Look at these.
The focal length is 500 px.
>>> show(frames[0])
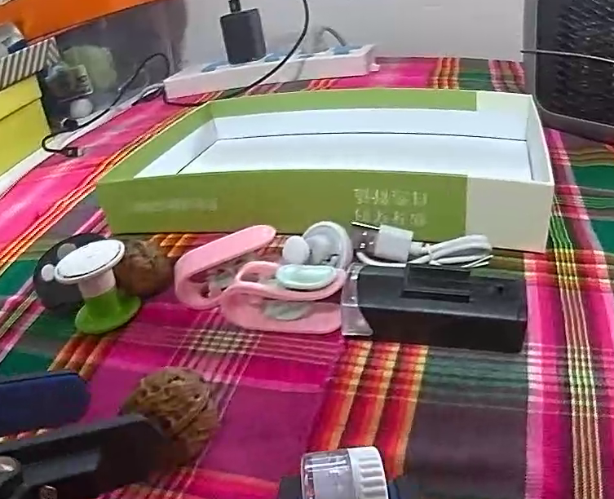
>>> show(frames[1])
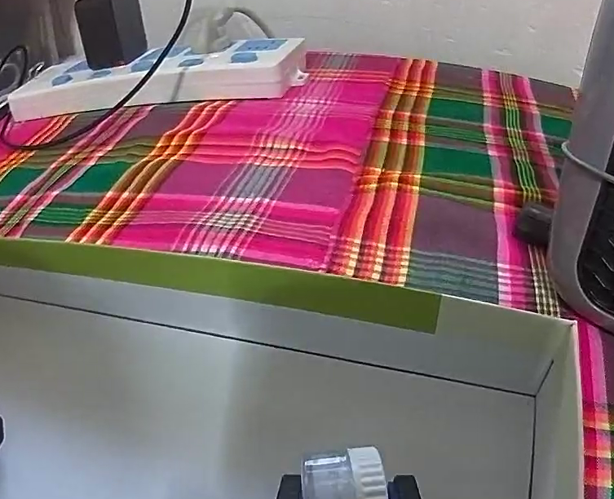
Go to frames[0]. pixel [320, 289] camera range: 17.9 cm.
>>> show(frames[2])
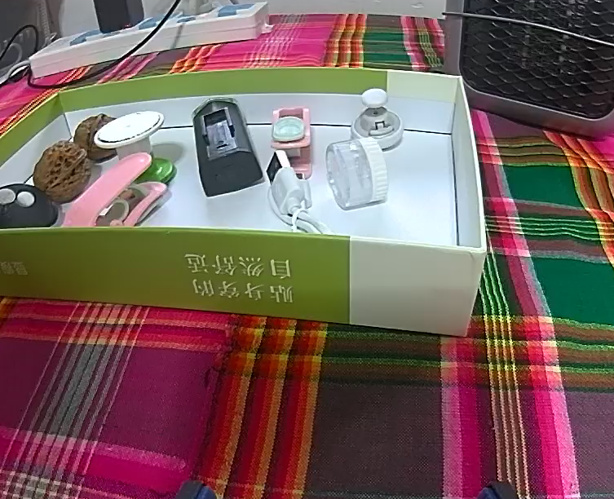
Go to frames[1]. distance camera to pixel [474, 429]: 13.2 cm.
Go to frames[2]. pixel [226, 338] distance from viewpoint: 15.9 cm.
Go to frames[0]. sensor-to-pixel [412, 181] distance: 21.2 cm.
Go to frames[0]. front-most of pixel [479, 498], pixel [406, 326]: Pixel [479, 498].
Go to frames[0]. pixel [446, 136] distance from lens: 33.5 cm.
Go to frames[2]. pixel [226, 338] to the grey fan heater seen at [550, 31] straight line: 23.1 cm.
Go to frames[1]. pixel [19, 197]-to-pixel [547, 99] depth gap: 7.0 cm.
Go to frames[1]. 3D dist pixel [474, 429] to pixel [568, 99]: 31.4 cm.
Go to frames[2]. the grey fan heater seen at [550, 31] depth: 23.5 cm.
